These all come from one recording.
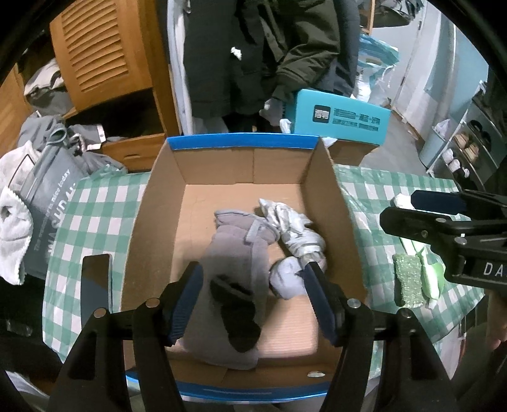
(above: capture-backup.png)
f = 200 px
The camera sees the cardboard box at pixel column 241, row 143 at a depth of 26 cm.
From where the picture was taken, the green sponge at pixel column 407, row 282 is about 25 cm away.
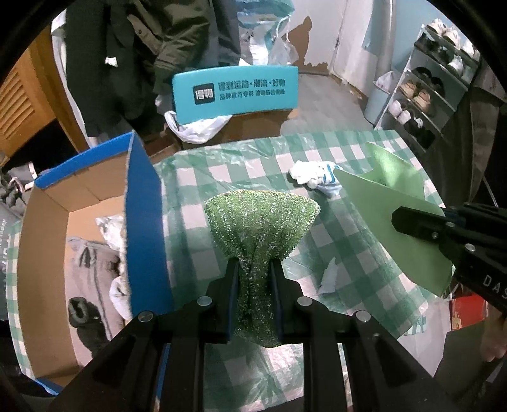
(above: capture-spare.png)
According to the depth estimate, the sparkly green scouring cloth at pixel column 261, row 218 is 12 cm from the camera.
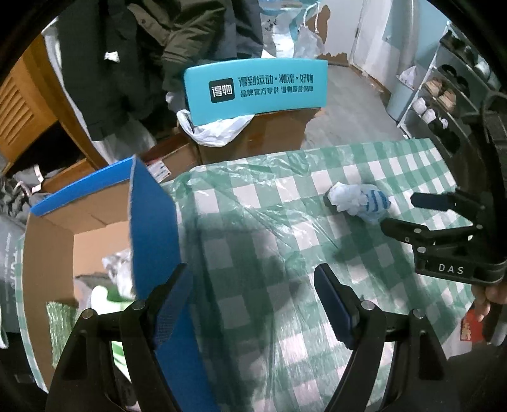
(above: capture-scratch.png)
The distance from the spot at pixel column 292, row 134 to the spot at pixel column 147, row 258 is 54 cm.
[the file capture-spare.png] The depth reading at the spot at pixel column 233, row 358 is 18 cm.
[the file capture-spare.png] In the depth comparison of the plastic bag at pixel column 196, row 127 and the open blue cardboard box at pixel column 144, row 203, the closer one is the open blue cardboard box.
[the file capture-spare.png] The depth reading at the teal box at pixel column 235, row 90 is 42 cm.
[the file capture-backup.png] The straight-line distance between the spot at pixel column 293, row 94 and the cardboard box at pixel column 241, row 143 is 30 cm.
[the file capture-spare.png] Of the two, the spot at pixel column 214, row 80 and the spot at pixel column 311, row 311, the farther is the spot at pixel column 214, row 80.
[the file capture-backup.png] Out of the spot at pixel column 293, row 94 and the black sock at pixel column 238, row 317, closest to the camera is the black sock at pixel column 238, row 317.
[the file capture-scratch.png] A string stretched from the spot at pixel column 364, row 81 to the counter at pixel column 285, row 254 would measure 172 cm.
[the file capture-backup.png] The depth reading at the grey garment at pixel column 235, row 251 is 23 cm.
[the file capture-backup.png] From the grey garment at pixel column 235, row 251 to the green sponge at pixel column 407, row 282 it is 31 cm.
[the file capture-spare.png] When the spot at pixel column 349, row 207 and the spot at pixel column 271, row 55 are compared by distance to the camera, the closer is the spot at pixel column 349, row 207.
